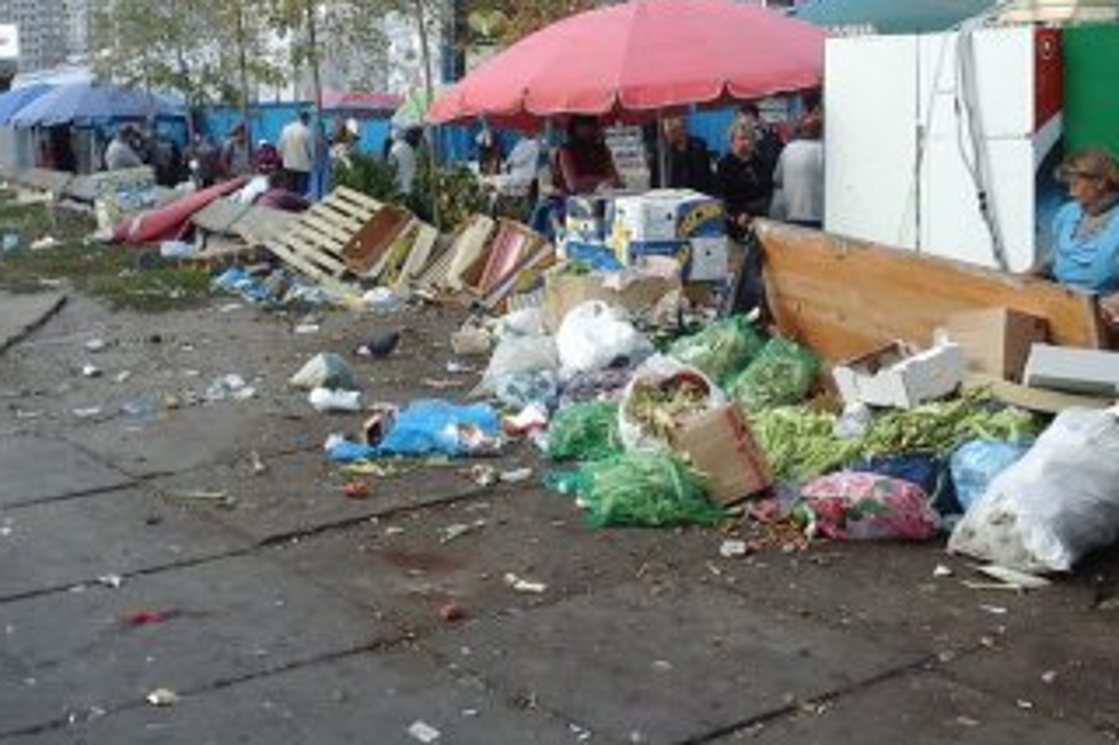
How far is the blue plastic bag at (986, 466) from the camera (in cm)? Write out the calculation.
Endpoints: (960, 510), (1028, 443)
Actual size ≈ 38.5 cm
Size in the image = √((1028 - 960)² + (510 - 443)²) = 95 px
Focal length ≈ 1420 px
Depth = focal length × actual size / size in the image = 1420 × 38.5 / 95 = 575.5 cm
